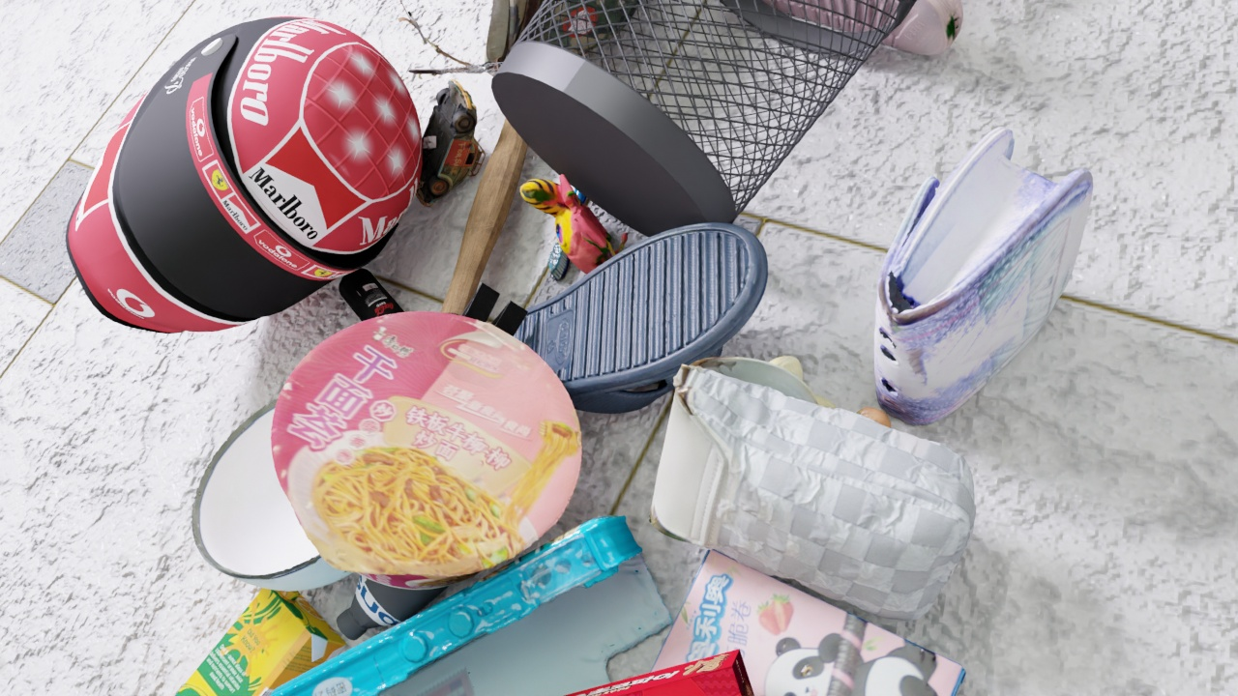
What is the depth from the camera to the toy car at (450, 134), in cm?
76.3
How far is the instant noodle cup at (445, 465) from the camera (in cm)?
54.5
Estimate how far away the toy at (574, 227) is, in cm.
66.1
